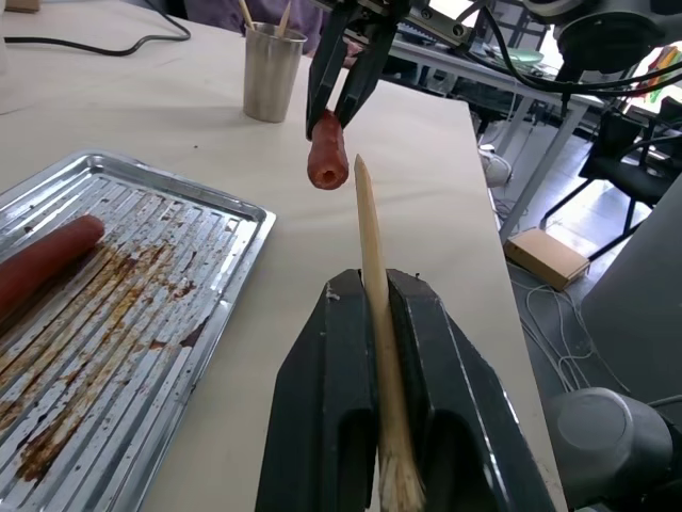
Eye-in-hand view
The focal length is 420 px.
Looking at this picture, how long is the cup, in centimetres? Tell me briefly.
My estimate is 8.5 cm.
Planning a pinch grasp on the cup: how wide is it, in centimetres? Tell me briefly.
About 5.0 cm.
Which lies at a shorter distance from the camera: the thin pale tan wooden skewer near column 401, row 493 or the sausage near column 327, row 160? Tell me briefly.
the thin pale tan wooden skewer
